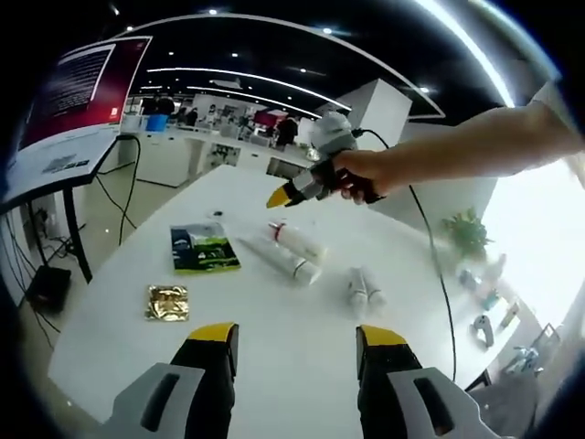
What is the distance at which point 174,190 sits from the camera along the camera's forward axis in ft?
7.13

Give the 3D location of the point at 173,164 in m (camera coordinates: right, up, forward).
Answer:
(-1.737, 1.024, 2.102)

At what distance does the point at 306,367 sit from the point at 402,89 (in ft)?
11.86

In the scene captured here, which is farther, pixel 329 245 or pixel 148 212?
pixel 148 212

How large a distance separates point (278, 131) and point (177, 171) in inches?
101.38

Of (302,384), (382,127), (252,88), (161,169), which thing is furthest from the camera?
(252,88)

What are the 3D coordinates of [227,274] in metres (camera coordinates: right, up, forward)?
(-0.122, -0.061, 0.306)

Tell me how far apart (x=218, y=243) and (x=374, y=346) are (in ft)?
1.15

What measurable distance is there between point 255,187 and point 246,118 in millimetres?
5150

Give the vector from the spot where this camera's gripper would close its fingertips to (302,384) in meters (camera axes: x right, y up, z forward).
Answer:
(0.006, -0.124, 0.060)

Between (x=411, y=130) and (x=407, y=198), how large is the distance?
1.48 metres

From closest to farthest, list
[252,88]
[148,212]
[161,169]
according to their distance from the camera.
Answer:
1. [148,212]
2. [161,169]
3. [252,88]

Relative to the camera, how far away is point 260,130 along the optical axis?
4315 mm

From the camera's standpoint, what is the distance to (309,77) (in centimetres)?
327.4

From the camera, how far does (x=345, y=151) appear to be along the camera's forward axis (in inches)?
10.56

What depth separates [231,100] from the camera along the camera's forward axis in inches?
168.49

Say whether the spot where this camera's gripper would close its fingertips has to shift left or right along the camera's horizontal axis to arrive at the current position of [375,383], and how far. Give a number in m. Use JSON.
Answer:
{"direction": "right", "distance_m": 0.033}

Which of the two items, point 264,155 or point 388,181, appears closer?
point 388,181

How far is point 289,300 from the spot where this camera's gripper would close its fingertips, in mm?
191

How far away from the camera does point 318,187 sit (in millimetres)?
302

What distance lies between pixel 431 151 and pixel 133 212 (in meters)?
2.28

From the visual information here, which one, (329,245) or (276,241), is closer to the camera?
(276,241)

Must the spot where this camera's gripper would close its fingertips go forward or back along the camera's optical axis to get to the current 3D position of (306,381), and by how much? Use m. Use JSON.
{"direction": "forward", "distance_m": 0.064}

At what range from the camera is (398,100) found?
2.09 metres

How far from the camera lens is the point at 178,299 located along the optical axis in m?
0.22

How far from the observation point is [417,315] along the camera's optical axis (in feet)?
1.23

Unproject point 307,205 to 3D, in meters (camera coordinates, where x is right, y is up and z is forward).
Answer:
(0.034, 0.139, 0.805)
